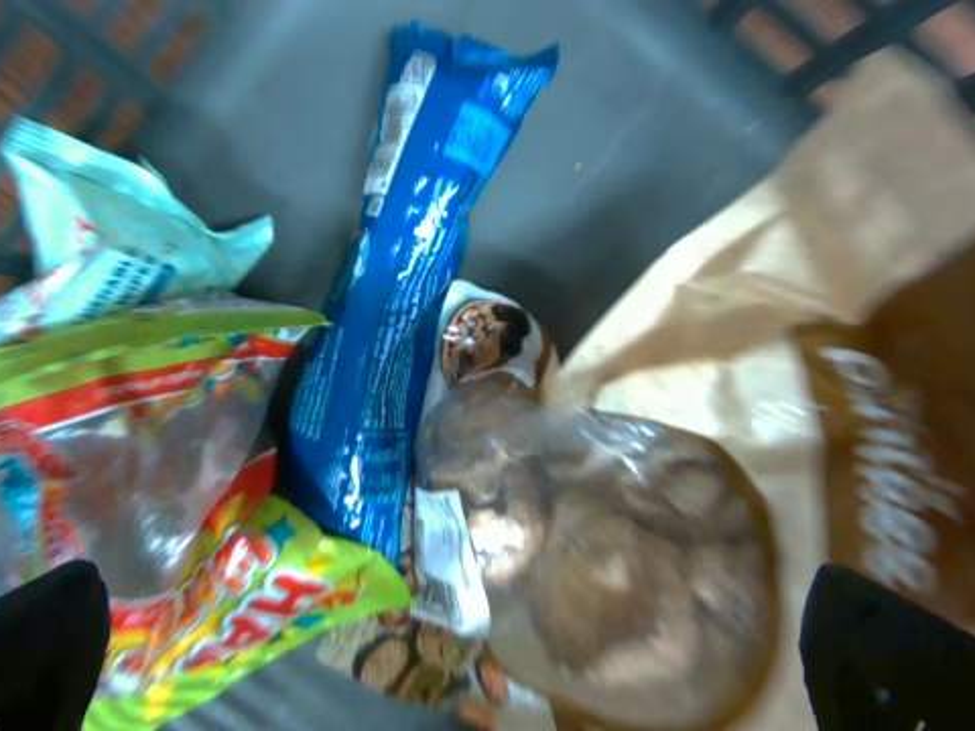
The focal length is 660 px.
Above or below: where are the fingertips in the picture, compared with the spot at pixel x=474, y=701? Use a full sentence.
The fingertips appear above the spot at pixel x=474, y=701 in the picture.
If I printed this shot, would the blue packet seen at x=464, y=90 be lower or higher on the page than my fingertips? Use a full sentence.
In the shot, the blue packet seen at x=464, y=90 appears higher than the fingertips.
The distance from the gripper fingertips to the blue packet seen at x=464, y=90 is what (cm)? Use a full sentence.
The separation between the fingertips and the blue packet seen at x=464, y=90 measures 15.7 cm.
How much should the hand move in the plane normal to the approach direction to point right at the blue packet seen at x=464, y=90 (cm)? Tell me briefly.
You'd move 0.6 cm right and 6.0 cm up.
